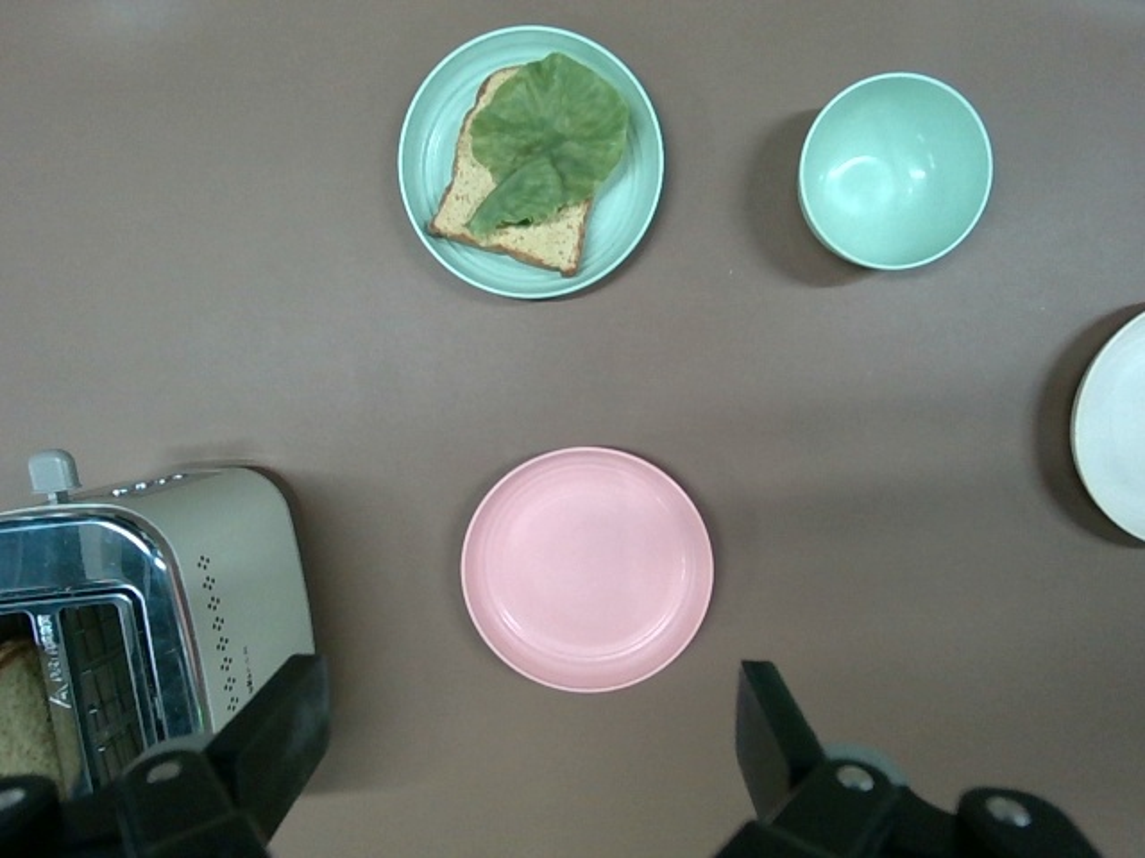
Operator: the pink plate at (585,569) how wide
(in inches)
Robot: 8
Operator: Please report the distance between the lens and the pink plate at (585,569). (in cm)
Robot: 57
